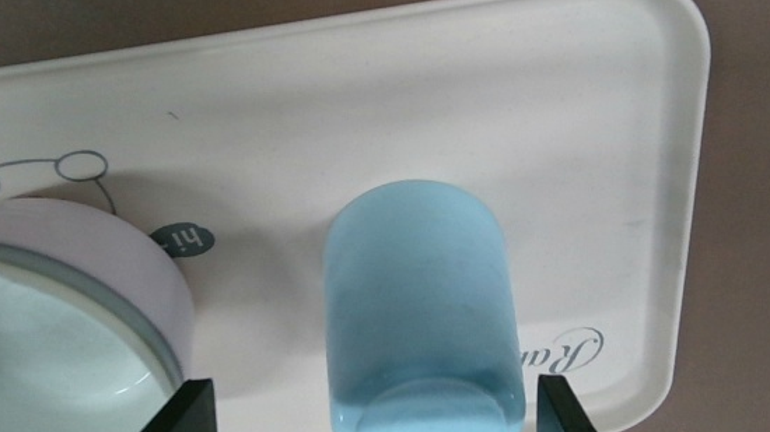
Align with the pale bowl at (59, 330): left or right? Use a full sentence. From the hand's current position, the pale bowl at (59, 330) is to the left.
lateral delta fingertips to the cup at (423, 330)
Report lengths in cm. Use a full sentence. Compared with the fingertips, the cup at (423, 330) sits off to the side by 1.3 centimetres right.
Report the distance the pale bowl at (59, 330) lies ahead of the fingertips along the gripper's heading. Report lengths in cm. Use a full sentence. The forward distance from the fingertips along the gripper's pointing direction to the pale bowl at (59, 330) is 4.7 centimetres.
